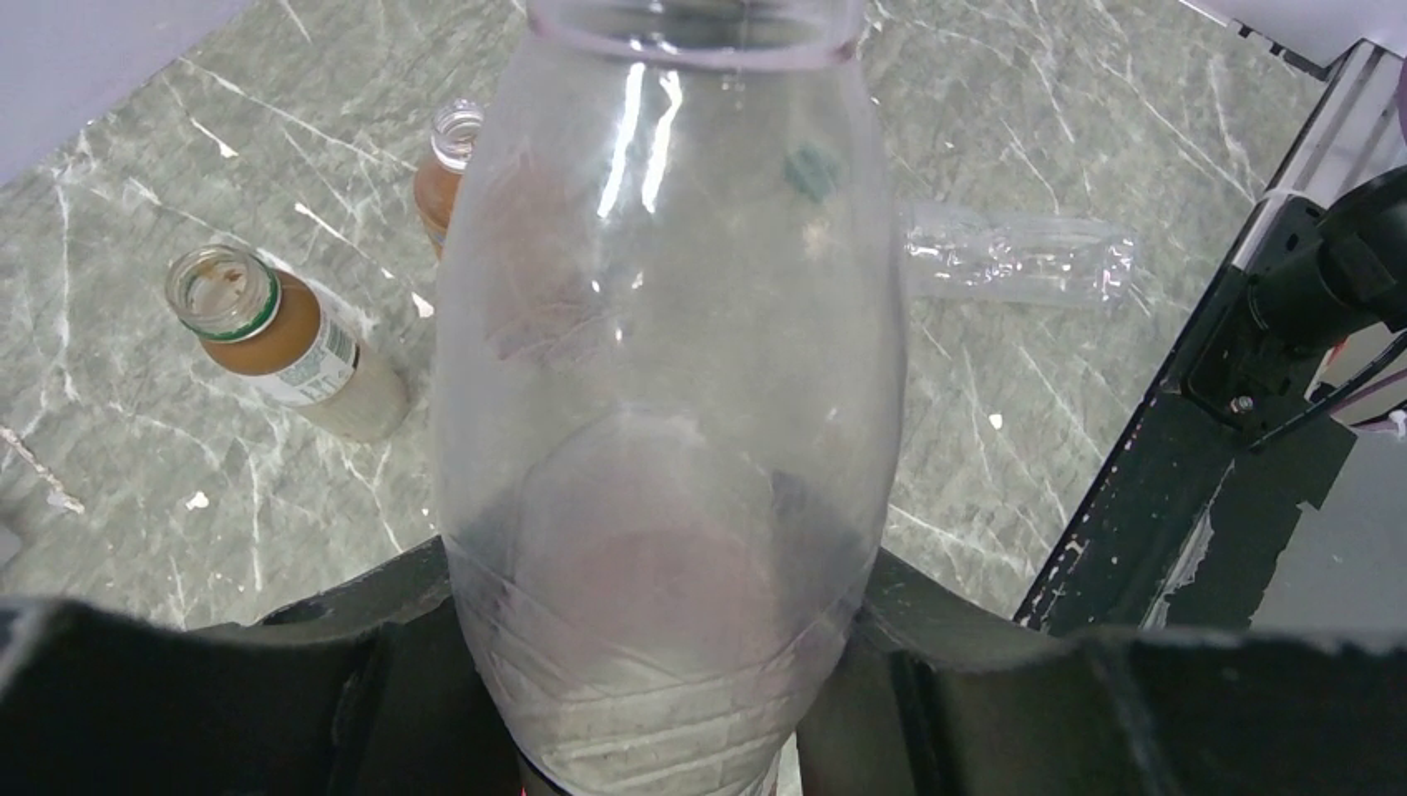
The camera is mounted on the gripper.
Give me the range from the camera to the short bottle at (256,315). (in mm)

Roughly 304 mm.

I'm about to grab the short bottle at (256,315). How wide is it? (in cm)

Roughly 5.1 cm.

